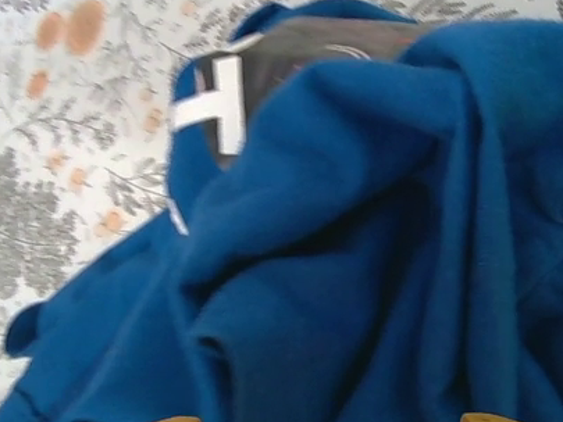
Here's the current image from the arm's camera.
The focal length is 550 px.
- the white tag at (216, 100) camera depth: 16.5 centimeters
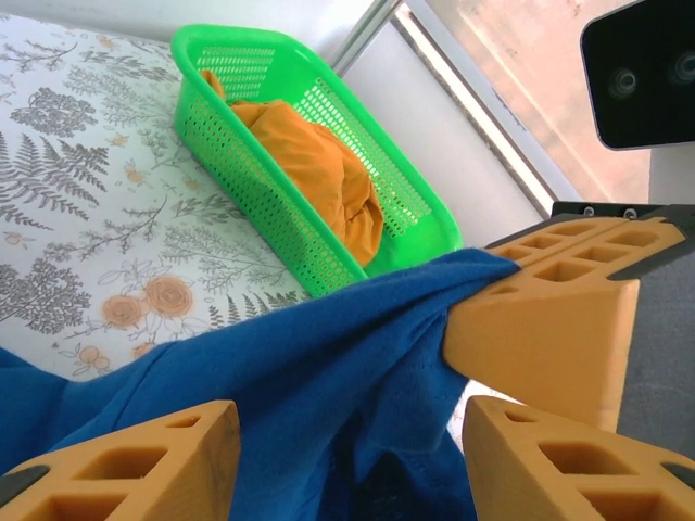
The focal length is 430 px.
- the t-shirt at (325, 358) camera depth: 10.7 centimeters
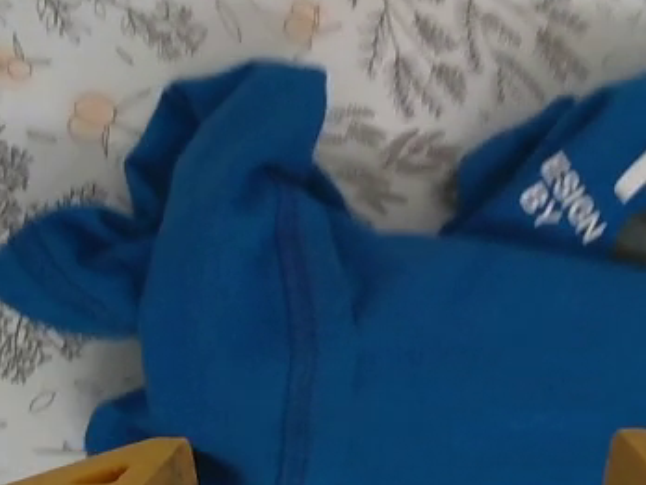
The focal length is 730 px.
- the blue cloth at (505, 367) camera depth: 19.8 centimeters
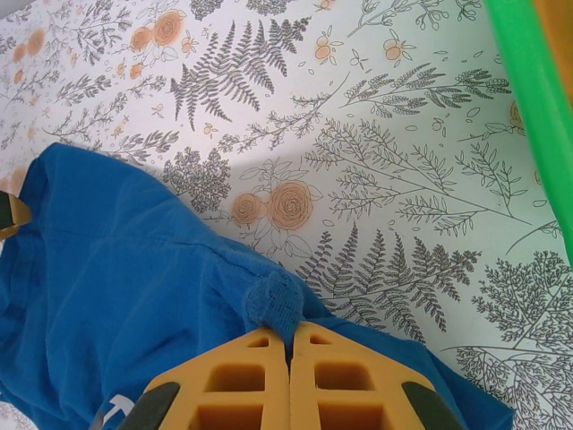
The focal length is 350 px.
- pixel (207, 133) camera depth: 33.2 centimeters
